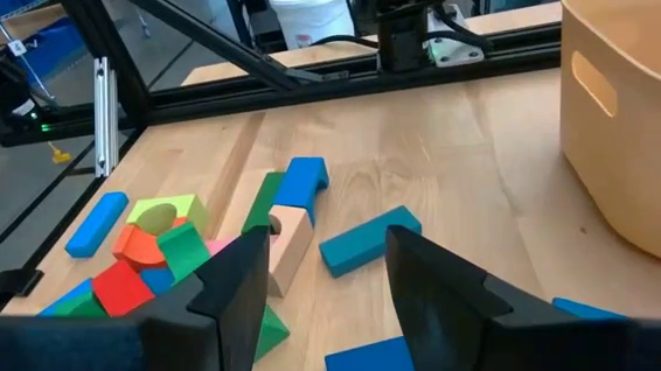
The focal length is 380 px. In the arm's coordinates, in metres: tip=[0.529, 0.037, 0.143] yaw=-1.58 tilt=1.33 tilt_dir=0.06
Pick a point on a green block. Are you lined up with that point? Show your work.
Green block: at (181, 246)
Spot straight below the gripper: below the picture
Offset right in the picture ≈ -0.124 m
Offset up in the picture ≈ 0.118 m
Picture right, in the arm's axes = (cos(yaw), sin(yaw)) = (cos(-1.58), sin(-1.58)) = (-0.009, -1.000)
Picture up, in the arm's axes = (-sin(yaw), cos(yaw)) = (1.000, -0.009)
Move = offset right × picture right + offset up × picture up = -0.124 × (-0.009, -1.000) + 0.118 × (1.000, -0.009) = (0.119, 0.123) m
Target = tip + move = (0.529, 0.037) + (0.119, 0.123) = (0.648, 0.160) m
Length of the move = √(0.119² + 0.123²) = 0.171 m
Lined up (within 0.02 m)? 0.171 ≥ 0.02, so no
